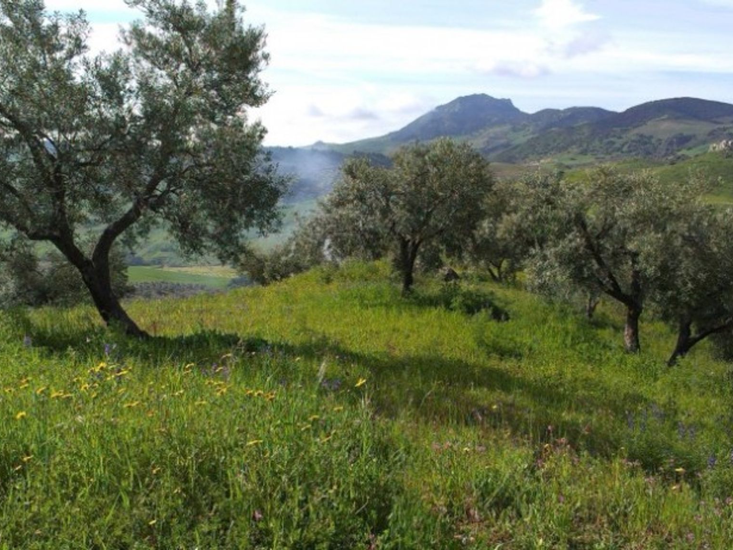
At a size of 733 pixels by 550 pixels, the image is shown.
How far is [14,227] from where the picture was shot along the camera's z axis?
11.4 metres

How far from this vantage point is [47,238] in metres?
11.9

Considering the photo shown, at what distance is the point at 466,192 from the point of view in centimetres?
2429

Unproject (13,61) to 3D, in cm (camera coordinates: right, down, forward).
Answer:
(-720, -435, 1113)

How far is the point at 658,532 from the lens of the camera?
4.56 meters

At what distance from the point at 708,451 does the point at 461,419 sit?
329 centimetres

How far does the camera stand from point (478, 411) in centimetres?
778

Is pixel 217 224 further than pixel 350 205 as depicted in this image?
No

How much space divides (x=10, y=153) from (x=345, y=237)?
18.0 m

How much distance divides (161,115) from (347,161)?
650 inches

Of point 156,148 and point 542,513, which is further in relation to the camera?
point 156,148

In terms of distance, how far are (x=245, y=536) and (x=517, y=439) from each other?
13.2ft

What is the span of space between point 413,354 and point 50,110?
9.49 metres

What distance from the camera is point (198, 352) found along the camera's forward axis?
10.2m

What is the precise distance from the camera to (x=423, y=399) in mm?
7081

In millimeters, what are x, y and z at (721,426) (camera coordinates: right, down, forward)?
(6719, 2874, 10439)

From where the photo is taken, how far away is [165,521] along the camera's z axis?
11.9ft

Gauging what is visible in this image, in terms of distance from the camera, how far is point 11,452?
13.9 feet

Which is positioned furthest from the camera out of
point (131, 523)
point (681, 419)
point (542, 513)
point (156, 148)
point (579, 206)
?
point (579, 206)

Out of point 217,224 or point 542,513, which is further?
point 217,224

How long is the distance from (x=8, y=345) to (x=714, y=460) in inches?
410

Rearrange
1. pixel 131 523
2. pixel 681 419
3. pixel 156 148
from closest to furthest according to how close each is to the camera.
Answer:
pixel 131 523
pixel 681 419
pixel 156 148

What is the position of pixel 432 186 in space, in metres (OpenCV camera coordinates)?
(2.90, -3.93, 24.34)
